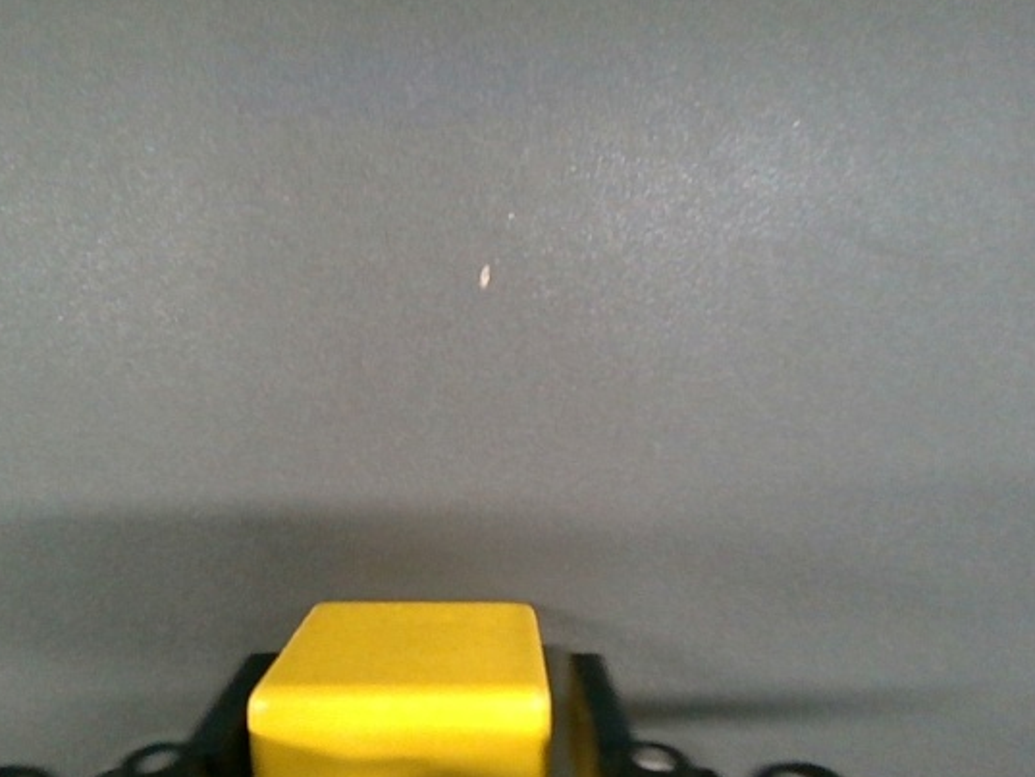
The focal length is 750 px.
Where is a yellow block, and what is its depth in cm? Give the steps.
Location: (399, 720)
Edges: (251, 748), (546, 748)
Span in the image = 546 - 251 = 295 px
True span ≈ 4.8 cm
Distance from the camera = focal length · true span / span in the image = 750 · 4.8 / 295 = 12.2 cm
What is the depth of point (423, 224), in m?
0.165
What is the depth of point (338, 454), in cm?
16.8
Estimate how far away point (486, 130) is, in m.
0.163
